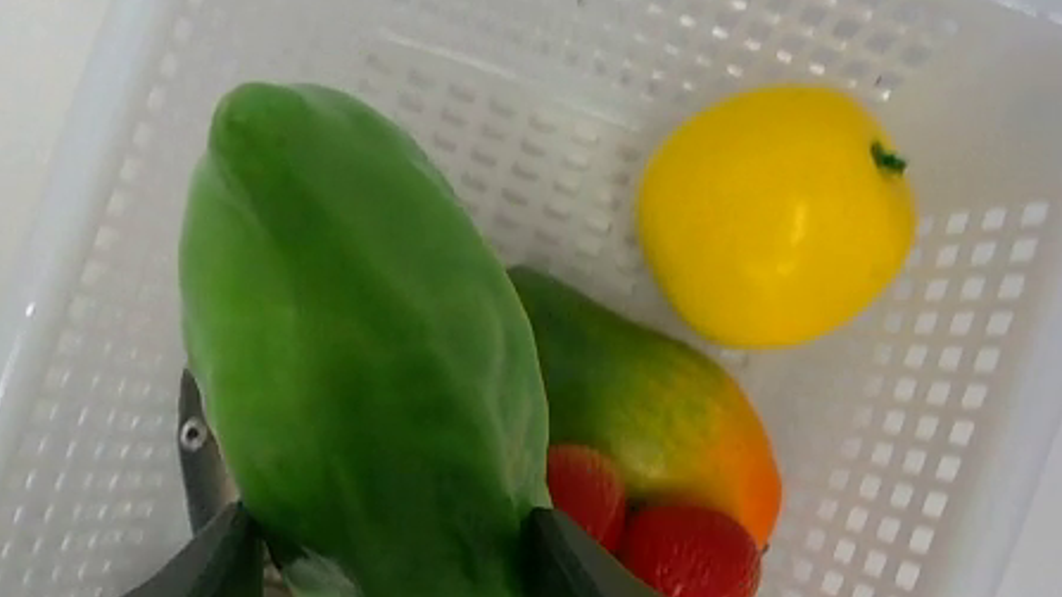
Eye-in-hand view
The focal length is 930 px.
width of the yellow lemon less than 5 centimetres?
no
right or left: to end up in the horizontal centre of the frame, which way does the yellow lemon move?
left
